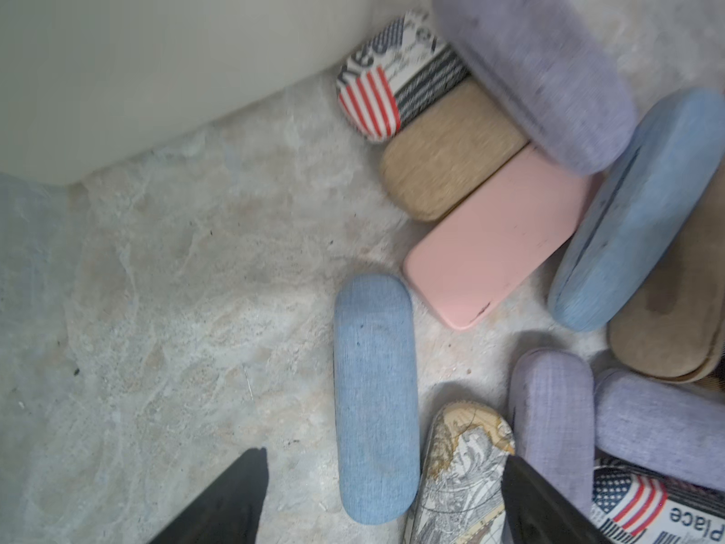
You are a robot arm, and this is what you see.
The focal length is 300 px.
Operator: I need to line up with the lone blue case at (374, 377). How far sideways?
Robot: 0.9 cm left.
Operator: if the hand moves 20 cm straight ahead, does it still fall short of the lone blue case at (374, 377)
(1) Yes
(2) No
Robot: (2) No
